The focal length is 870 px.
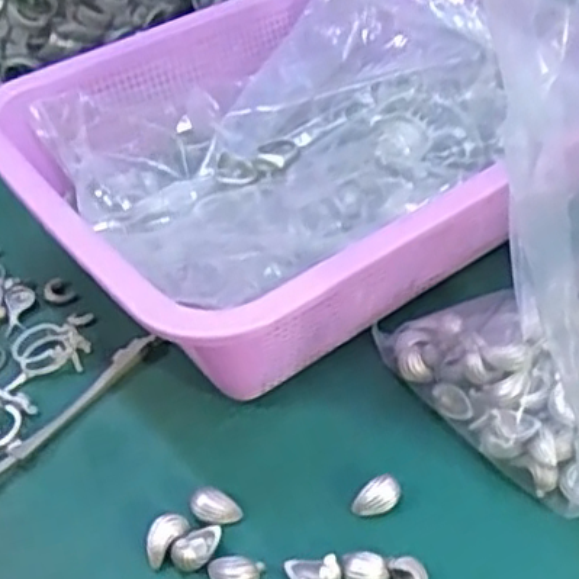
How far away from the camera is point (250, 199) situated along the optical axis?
42.4 centimetres

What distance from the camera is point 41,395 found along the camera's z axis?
15.29 inches

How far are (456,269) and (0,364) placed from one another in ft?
0.716

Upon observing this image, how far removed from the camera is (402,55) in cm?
45.4

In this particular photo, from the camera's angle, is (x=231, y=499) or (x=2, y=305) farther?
(x=2, y=305)

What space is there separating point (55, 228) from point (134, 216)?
0.068 m

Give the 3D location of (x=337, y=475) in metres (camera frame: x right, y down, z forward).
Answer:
(0.019, 0.074, 0.348)

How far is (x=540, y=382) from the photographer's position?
342mm

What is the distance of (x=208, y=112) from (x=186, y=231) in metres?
0.097

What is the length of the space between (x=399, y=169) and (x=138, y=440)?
177 millimetres

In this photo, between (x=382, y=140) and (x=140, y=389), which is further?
(x=382, y=140)

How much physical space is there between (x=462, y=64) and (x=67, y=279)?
0.229m

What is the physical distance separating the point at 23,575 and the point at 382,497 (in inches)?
5.34

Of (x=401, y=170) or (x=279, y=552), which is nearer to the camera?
(x=279, y=552)

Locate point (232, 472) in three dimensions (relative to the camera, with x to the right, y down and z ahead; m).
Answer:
(-0.023, 0.074, 0.355)

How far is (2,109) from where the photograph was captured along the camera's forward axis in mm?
417

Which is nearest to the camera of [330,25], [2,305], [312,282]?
[312,282]

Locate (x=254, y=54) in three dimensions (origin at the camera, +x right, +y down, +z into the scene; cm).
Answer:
(-2.0, -13.6, 49.6)

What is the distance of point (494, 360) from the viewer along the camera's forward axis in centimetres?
35.4

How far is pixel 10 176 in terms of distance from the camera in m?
0.371

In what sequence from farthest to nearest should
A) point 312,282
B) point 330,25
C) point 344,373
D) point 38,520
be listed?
point 330,25
point 344,373
point 38,520
point 312,282

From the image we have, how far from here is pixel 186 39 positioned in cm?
47.4

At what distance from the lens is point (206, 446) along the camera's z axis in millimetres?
368
